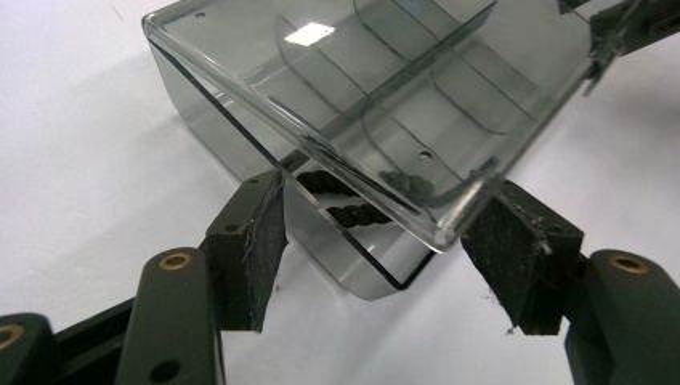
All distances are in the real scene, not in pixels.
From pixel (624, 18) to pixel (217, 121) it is 17.5 cm.
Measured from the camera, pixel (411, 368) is 13.7 cm away.
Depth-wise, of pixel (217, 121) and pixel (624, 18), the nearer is pixel (217, 121).
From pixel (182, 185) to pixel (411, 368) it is 11.9 cm.
